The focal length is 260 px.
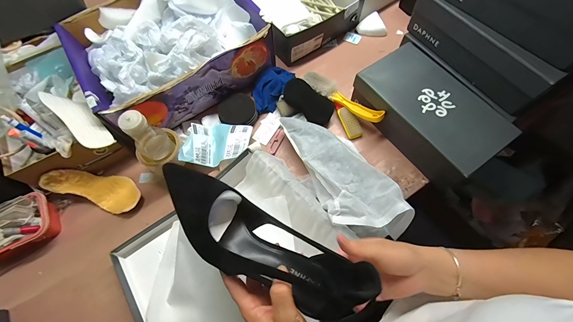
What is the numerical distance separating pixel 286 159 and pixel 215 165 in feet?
0.52

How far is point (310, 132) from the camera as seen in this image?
21.18 inches

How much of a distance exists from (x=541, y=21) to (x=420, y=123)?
8.95 inches

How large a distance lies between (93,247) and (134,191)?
13.3 cm

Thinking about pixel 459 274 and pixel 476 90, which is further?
pixel 476 90

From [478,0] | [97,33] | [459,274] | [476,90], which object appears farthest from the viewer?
[97,33]

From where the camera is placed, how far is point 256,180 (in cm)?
50.3

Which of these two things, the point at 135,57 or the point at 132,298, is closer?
the point at 132,298

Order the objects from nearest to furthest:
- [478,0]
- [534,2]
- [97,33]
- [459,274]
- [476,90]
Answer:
[459,274] < [534,2] < [478,0] < [476,90] < [97,33]

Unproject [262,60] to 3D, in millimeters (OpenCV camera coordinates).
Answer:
(-59, -244, 632)

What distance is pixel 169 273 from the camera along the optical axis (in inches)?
20.13

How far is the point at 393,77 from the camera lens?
21.84 inches

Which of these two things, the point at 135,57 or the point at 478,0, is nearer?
the point at 478,0

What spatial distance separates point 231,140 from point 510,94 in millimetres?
549

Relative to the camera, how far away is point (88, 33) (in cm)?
61.7

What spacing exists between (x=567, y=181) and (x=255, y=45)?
1.05 meters

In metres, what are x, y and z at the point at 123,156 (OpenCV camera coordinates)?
(-0.379, -0.011, 0.603)

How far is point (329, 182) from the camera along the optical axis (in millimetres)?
462

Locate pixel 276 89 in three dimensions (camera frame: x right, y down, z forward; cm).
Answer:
(-2.5, -17.1, 62.5)

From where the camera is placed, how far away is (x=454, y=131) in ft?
1.64

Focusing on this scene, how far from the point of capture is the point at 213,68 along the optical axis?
55.9 centimetres

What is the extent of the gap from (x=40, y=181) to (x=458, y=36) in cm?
88.1

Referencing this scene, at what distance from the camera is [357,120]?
0.61 metres
